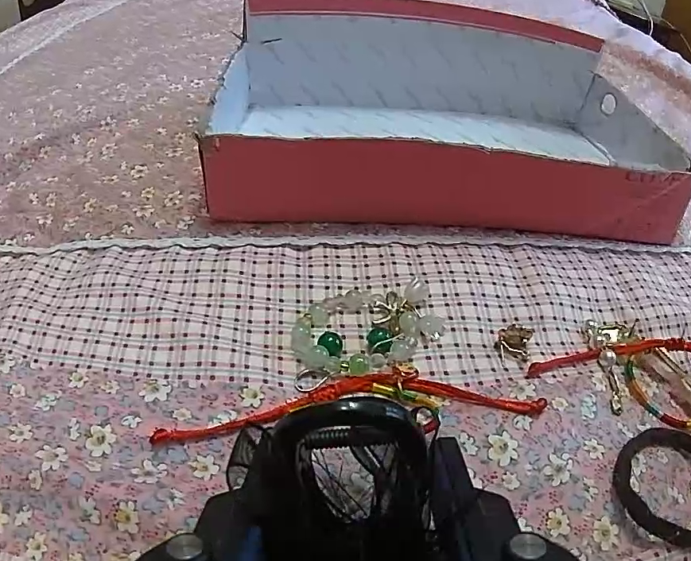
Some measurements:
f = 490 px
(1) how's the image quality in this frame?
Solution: It's a bit soft and grainy, but the main items are easy to make out.
(2) From where the camera sits, does the small gold charm located at (514, 337) lie nearer than the spot at (5, 128)? Reply YES or NO.
Solution: YES
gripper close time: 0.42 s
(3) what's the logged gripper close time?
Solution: 0.42 s
(4) what depth is the open pink box located at (440, 195) at
(Unit: mm) Write numbers in words.
Solution: two hundred twenty-nine millimetres
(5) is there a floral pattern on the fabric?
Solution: Yes, the fabric has small flowers printed on it.
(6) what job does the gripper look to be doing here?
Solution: It looks like it's picking up or sorting small accessories, possibly to put them in the box.
